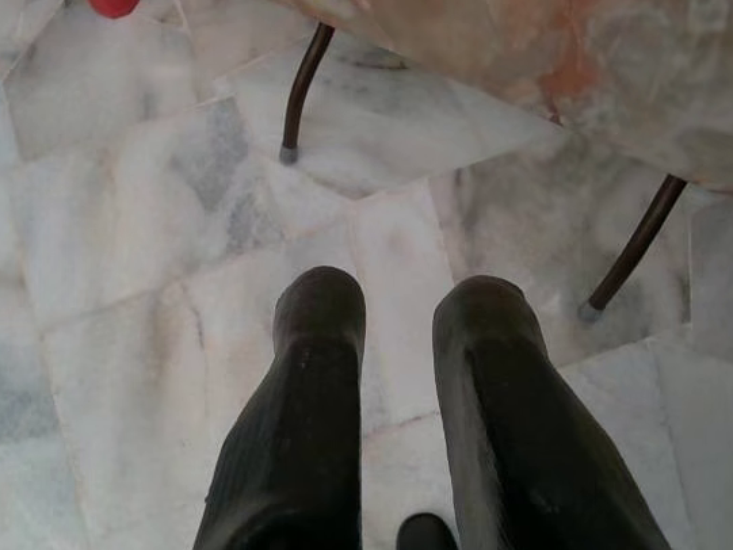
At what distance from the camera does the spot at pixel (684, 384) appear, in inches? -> Depth: 26.0 inches.
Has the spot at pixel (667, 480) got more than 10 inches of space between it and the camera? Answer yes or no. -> Yes
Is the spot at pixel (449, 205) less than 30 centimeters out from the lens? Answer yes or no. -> No
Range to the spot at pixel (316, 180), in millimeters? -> It's about 776 millimeters away.
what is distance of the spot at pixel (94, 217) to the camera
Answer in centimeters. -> It's roughly 77.6 centimeters from the lens.
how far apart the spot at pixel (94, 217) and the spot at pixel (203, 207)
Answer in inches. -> Roughly 6.4 inches.
